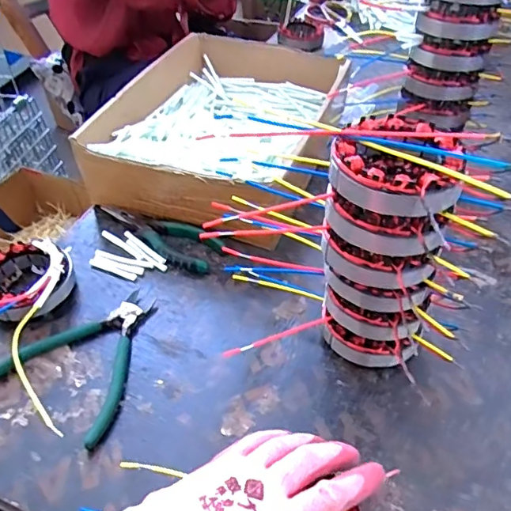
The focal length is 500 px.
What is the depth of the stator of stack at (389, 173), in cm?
33.2
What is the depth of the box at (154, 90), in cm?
64.5
